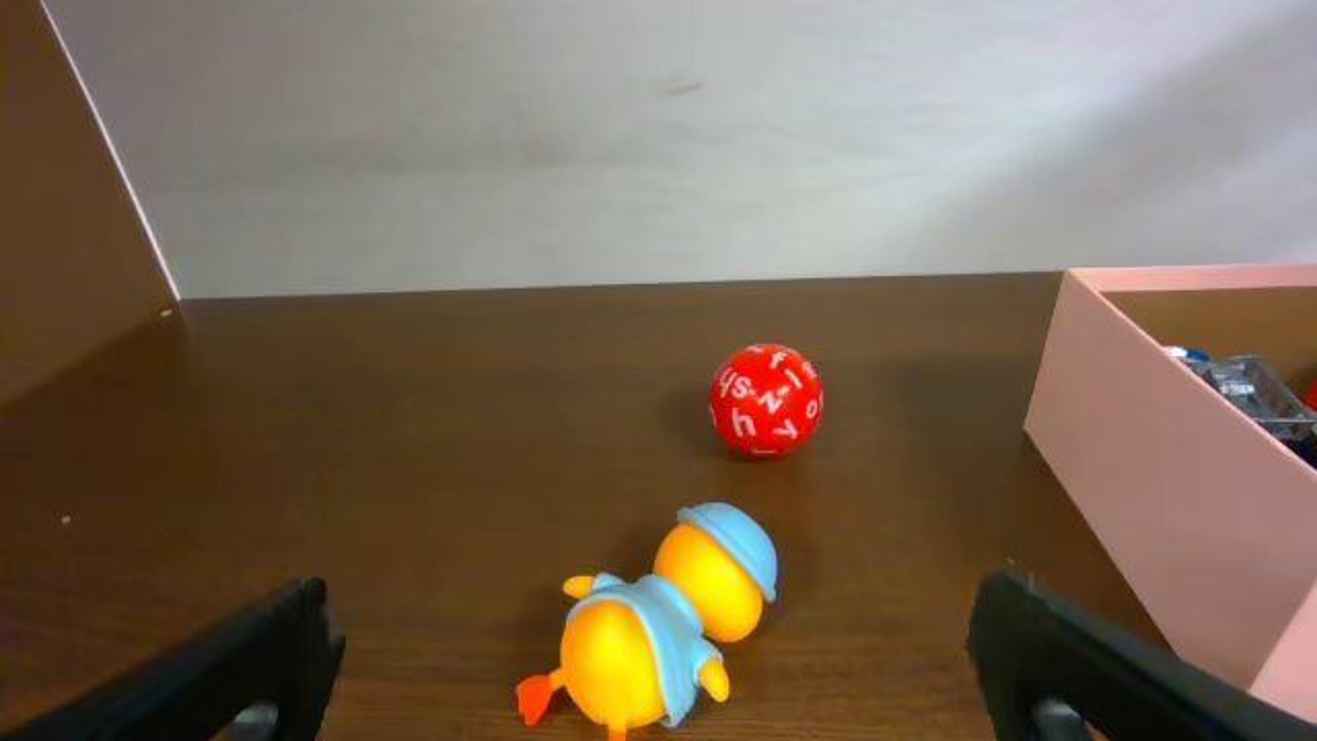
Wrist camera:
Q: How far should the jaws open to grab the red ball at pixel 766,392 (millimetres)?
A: It measures about 62 millimetres.
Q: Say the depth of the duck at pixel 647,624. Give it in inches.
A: 9.5 inches.
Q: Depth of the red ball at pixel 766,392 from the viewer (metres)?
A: Looks like 0.367 metres.
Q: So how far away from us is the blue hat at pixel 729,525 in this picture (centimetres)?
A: The camera is 28.4 centimetres from the blue hat at pixel 729,525.
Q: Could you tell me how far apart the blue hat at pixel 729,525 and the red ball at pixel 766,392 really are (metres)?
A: Just about 0.103 metres.
